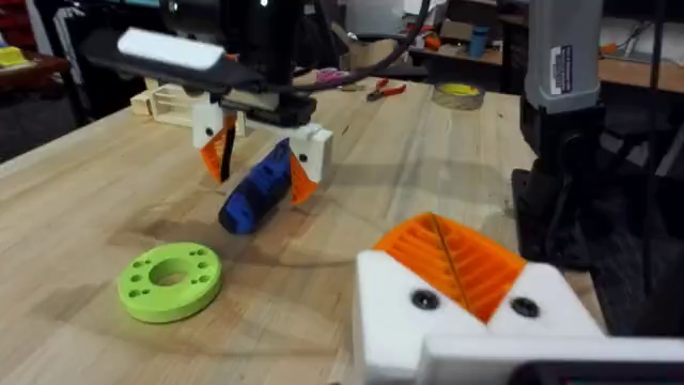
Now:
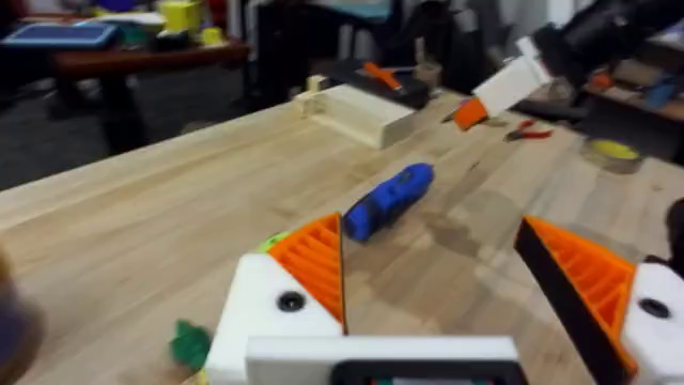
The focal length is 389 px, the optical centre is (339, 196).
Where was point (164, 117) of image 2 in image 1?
out of view
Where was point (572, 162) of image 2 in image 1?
[429, 108]
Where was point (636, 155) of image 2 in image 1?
[476, 92]
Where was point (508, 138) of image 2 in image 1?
[369, 99]
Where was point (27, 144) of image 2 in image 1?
out of view
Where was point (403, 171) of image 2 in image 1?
[274, 149]
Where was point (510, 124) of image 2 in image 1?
[367, 86]
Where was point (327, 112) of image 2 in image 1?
[177, 108]
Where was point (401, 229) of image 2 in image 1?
[287, 207]
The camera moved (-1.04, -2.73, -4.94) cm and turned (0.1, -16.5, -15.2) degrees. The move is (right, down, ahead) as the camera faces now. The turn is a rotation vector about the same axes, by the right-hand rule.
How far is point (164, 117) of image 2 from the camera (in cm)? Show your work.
In image 1: out of view, so can't triangulate
Estimated depth ~ 261.0 cm
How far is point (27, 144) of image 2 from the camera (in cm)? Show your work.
In image 1: out of view, so can't triangulate
Estimated depth ~ 211.1 cm
